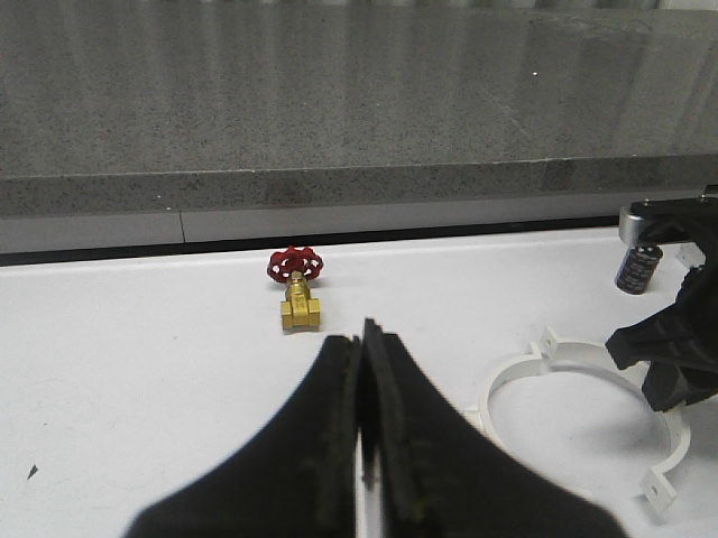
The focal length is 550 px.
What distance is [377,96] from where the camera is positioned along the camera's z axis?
0.662 m

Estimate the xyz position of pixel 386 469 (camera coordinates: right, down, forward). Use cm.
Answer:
(0.4, 3.1, 7.7)

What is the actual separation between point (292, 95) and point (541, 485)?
0.632 metres

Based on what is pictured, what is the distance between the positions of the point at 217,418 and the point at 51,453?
0.110 meters

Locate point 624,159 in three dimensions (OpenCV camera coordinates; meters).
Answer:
(0.266, -0.085, 0.558)

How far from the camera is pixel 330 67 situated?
0.738 m

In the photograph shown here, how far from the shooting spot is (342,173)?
52.3 centimetres

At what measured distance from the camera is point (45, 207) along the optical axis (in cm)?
50.1

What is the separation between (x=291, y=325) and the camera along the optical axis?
0.473 m

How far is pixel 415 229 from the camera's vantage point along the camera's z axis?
23.52 inches

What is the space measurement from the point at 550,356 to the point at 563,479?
4.01 inches

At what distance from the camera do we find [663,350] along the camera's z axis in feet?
1.070

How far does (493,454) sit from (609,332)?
18.49 inches

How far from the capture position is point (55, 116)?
581 mm

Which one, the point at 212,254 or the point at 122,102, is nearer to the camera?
the point at 212,254

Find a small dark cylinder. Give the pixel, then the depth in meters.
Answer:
(638,268), 0.517 meters

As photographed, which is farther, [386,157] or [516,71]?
[516,71]

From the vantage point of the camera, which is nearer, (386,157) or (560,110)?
(386,157)
